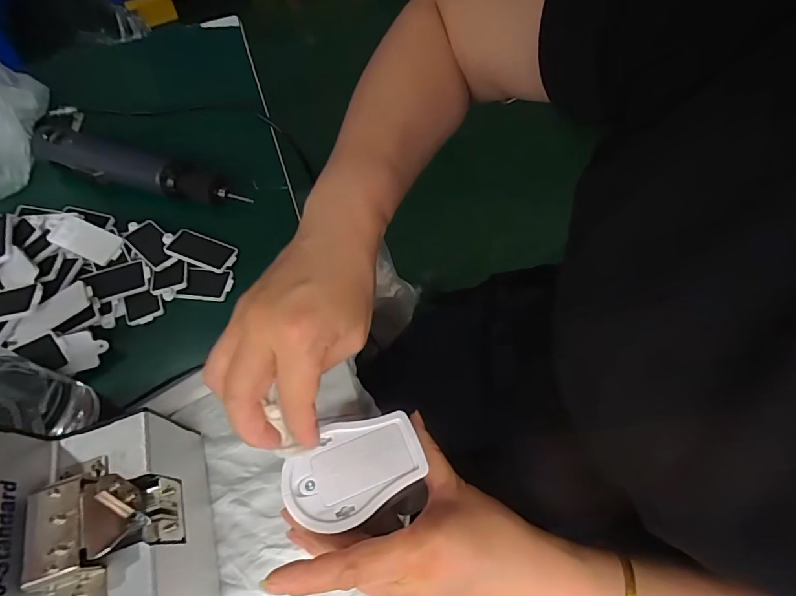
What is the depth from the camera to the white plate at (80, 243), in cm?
40.9
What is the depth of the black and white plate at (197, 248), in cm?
41.1
